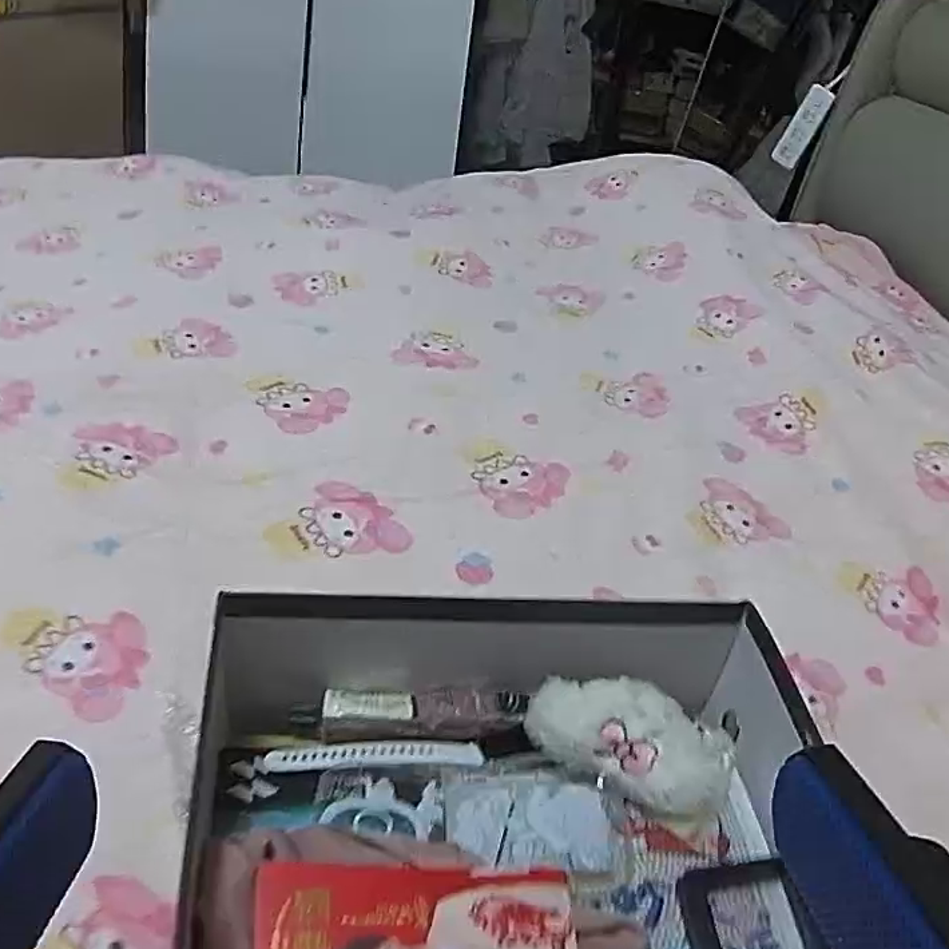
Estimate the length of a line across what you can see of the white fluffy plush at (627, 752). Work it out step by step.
True span ≈ 5.7 cm
Edge pixels: (607, 788), (662, 691)
Apparent span = sqrt((662 - 607)^2 + (788 - 691)^2) = 112 px
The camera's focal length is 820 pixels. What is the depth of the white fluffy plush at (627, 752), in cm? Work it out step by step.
Distance = focal length * true span / apparent span = 820 * 5.7 / 112 = 41.7 cm
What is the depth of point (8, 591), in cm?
49.6
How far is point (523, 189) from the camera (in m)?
1.212
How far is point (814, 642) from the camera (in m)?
0.546
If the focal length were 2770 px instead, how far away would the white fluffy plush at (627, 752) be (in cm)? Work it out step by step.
Distance = focal length * true span / apparent span = 2770 * 5.7 / 112 = 141.0 cm
